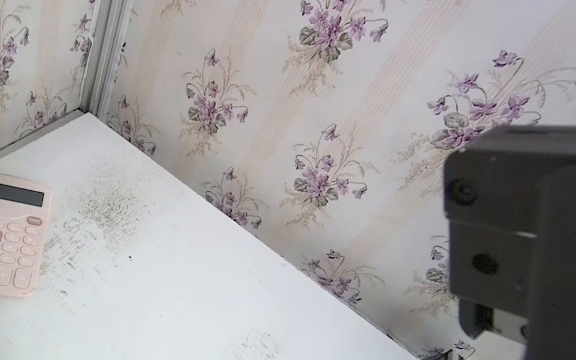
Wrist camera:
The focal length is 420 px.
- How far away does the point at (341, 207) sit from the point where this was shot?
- 714 millimeters
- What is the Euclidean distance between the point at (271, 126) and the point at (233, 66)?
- 105 millimeters
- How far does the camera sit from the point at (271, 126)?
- 687 millimeters
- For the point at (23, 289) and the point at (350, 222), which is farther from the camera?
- the point at (350, 222)
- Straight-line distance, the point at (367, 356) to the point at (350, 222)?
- 191 millimeters
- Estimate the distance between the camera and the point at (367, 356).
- 650 millimeters
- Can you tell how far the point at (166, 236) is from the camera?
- 599 millimeters
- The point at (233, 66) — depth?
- 665 millimeters
